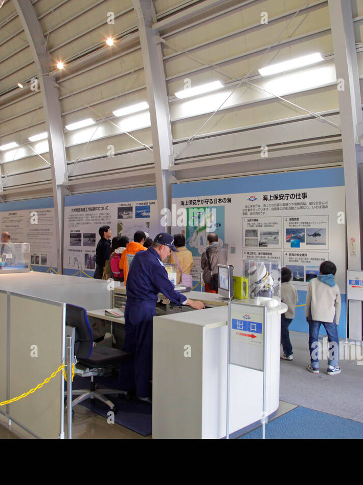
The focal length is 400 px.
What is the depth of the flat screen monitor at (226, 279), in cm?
360.2
